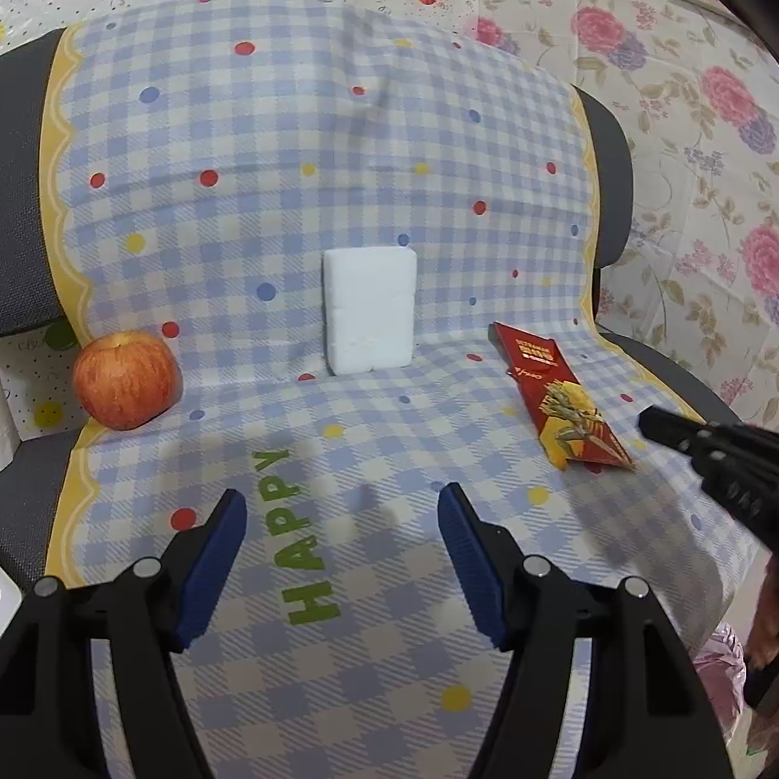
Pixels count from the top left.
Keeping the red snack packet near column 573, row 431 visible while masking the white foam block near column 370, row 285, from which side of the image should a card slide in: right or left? left
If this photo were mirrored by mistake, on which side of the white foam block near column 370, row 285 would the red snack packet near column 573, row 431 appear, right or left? left
